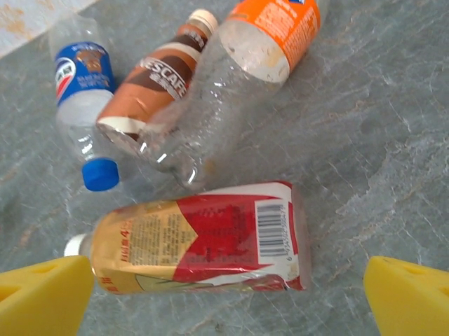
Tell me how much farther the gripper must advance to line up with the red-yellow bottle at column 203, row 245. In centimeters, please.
5.2
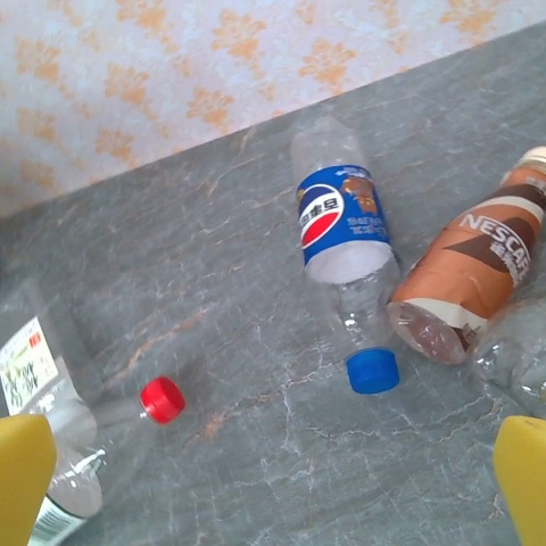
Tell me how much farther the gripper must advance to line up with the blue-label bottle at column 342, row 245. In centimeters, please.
21.0
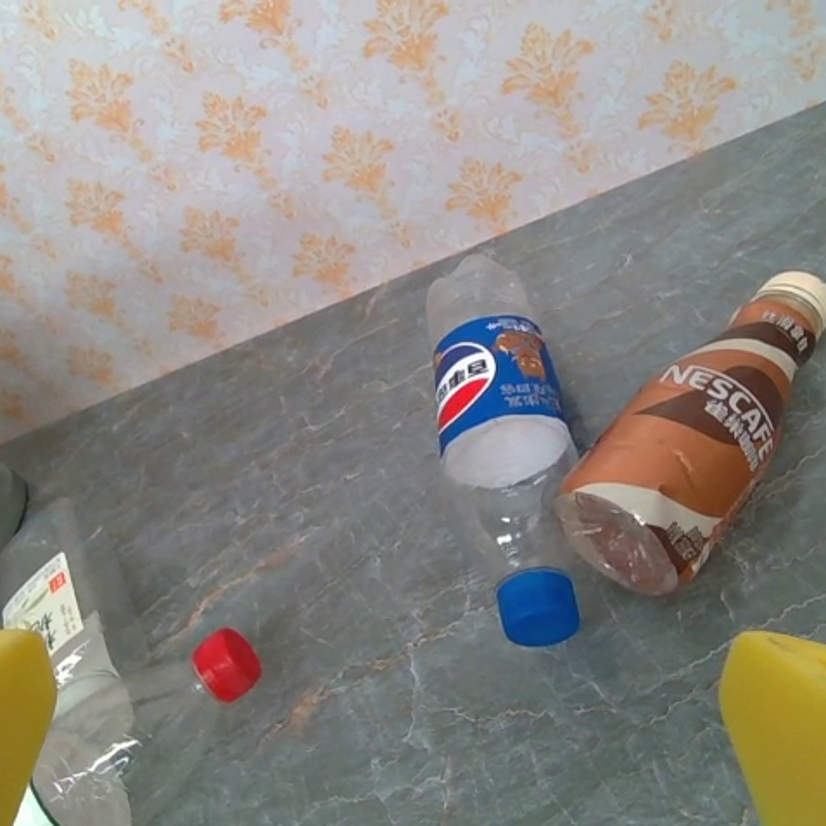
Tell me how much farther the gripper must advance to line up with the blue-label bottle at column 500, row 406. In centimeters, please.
21.5
